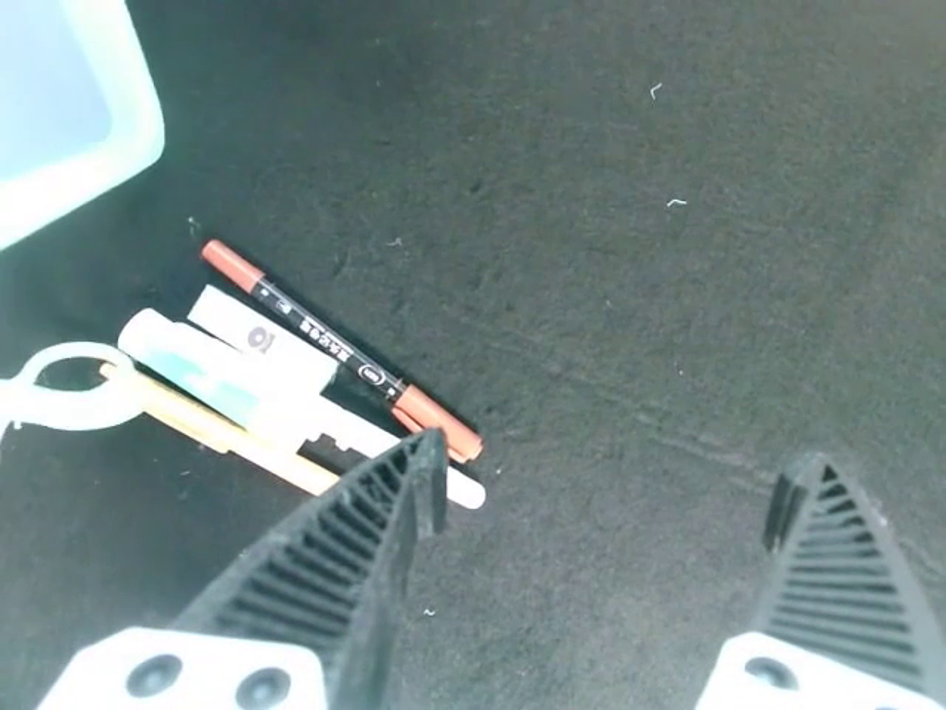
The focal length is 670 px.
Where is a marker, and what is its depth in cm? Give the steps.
Location: (416, 410)
Opposite edges: (207, 243), (474, 457)
Span in the image = sqrt((474 - 207)^2 + (457 - 243)^2) = 342 px
Real span: about 14.8 cm
Distance from the camera = focal length * real span / span in the image = 670 * 14.8 / 342 = 29.0 cm
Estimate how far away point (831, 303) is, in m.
0.317
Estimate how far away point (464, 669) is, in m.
0.297
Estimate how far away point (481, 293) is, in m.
0.303
